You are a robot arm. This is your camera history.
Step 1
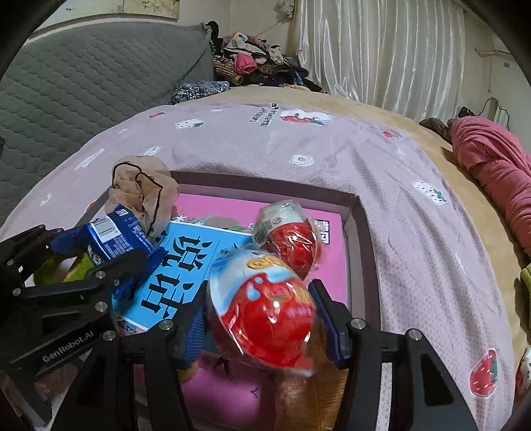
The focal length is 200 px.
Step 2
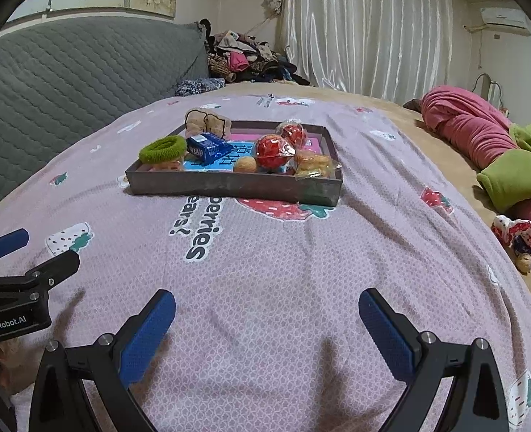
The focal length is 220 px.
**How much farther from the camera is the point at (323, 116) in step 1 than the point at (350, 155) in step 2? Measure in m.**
0.138 m

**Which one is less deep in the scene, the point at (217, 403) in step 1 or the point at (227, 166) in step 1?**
the point at (217, 403) in step 1

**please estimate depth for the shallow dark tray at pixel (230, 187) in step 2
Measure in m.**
0.269 m

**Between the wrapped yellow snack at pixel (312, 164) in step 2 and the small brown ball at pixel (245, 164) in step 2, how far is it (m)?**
0.087 m

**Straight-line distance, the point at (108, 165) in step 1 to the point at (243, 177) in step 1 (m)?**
0.301 m

